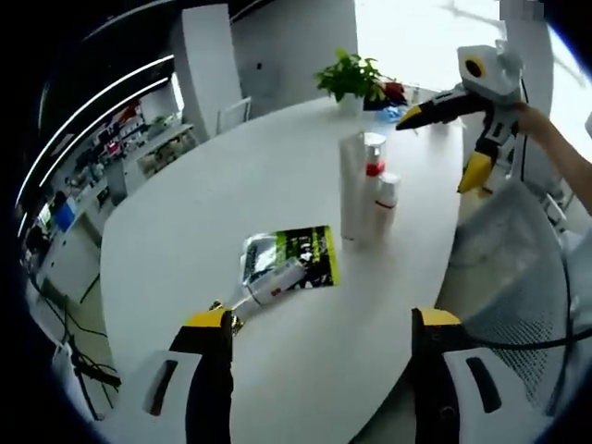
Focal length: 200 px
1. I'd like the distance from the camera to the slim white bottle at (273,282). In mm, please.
About 254 mm.
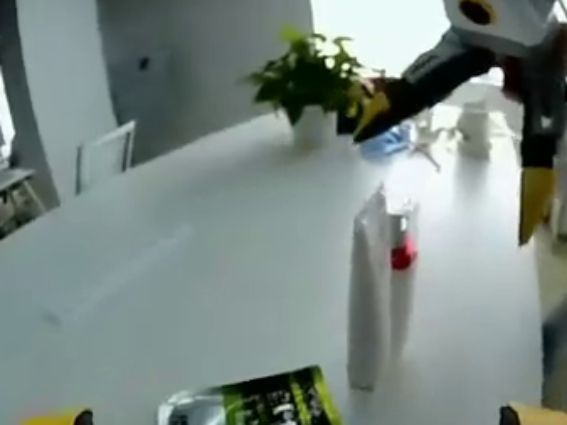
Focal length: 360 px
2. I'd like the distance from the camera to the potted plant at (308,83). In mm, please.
About 977 mm.
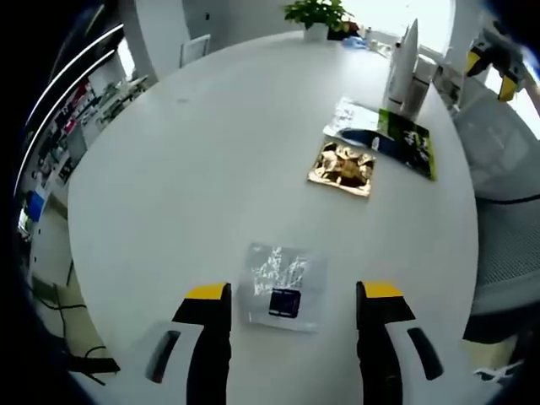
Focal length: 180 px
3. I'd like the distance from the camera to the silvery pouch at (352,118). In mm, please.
About 221 mm.
